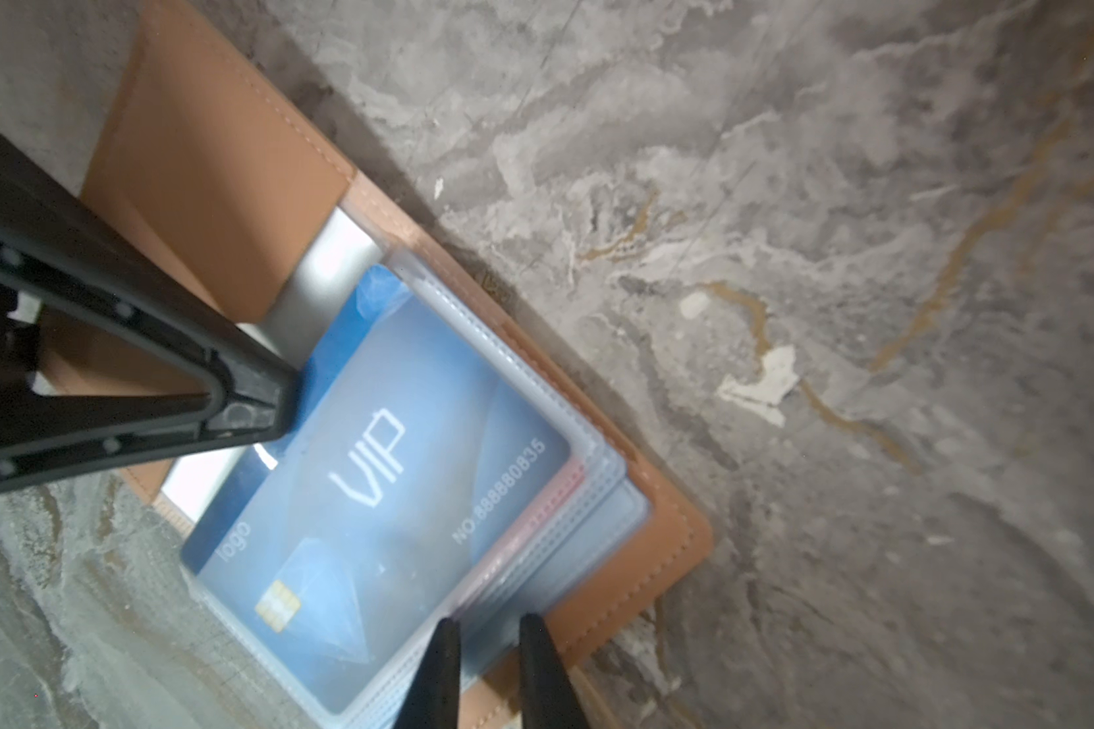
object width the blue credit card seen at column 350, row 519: 4.7 centimetres
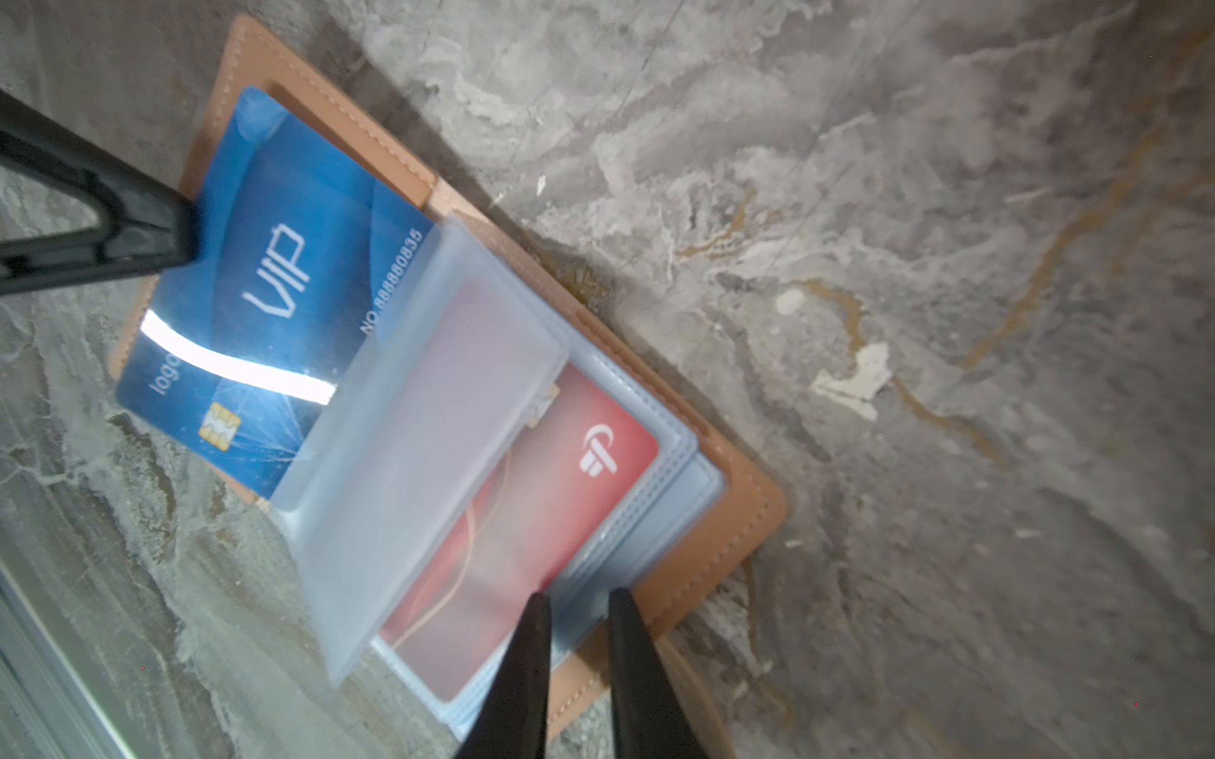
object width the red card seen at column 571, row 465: 2.4 centimetres
